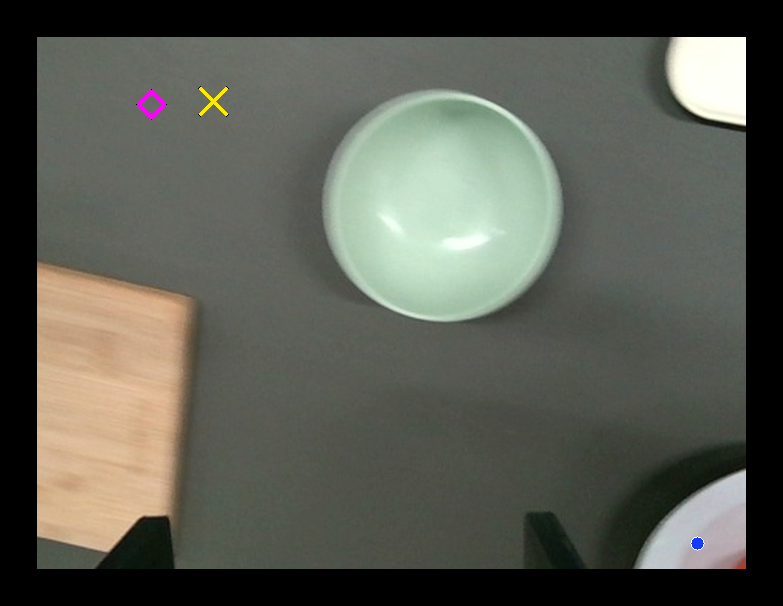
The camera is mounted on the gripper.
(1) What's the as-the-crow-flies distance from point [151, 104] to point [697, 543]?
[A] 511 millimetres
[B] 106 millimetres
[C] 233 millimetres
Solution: A
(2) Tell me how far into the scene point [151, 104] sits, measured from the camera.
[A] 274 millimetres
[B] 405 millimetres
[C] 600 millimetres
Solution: B
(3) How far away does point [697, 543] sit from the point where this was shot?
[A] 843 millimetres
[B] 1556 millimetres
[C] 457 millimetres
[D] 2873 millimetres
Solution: C
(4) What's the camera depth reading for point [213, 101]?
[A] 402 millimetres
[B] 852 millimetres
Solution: A
